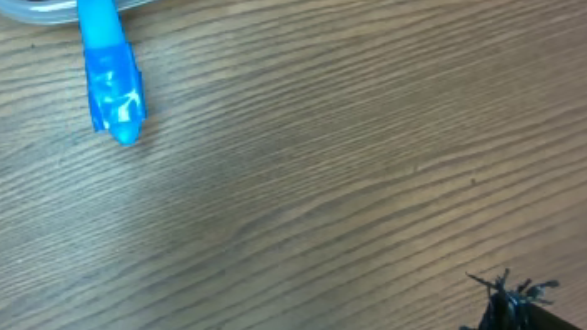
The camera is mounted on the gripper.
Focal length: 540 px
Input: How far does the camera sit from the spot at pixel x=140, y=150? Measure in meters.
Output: 0.340 m
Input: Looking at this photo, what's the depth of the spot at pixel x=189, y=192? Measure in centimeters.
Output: 34.9 cm
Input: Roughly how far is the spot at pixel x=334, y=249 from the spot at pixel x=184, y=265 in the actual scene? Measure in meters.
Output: 0.101 m
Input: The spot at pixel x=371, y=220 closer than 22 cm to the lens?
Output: no
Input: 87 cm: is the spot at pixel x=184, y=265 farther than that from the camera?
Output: no
